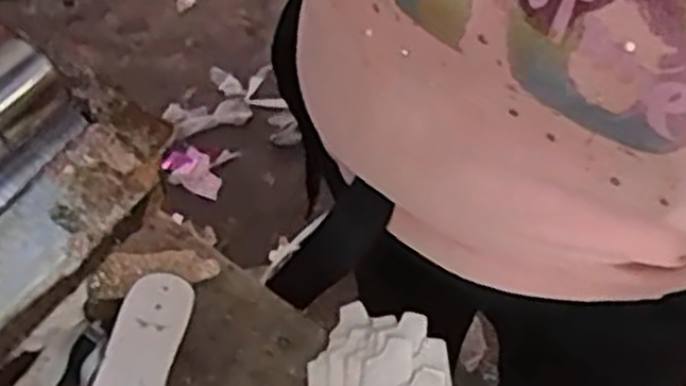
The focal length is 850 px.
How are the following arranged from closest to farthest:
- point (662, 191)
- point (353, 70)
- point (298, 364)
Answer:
point (662, 191) < point (353, 70) < point (298, 364)

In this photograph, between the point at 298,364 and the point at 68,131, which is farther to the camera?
the point at 298,364

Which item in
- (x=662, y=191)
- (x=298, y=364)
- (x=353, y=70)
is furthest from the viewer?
(x=298, y=364)

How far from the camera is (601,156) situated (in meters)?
0.27

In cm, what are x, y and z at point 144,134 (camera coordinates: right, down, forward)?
(-8.0, -2.4, 35.7)

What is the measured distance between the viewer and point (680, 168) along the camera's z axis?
0.25 metres

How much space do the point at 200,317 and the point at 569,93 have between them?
354 millimetres

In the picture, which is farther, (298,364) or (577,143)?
(298,364)

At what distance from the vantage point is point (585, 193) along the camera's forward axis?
296 mm

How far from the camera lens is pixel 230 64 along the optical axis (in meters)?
1.61

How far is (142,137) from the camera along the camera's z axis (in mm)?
357

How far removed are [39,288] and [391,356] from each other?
0.23 metres

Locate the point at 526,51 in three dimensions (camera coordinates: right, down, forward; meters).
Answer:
(0.054, -0.041, 0.245)

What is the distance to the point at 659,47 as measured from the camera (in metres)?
0.21

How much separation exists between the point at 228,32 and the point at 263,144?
0.954ft

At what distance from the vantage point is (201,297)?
0.55m

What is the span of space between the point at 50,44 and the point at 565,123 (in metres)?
1.58

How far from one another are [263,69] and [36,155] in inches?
48.49

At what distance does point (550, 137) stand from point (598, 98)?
0.153ft

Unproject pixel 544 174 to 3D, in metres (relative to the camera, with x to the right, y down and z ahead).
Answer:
(0.072, -0.007, 0.300)

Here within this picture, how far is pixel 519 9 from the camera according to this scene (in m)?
0.23

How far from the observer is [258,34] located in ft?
5.43
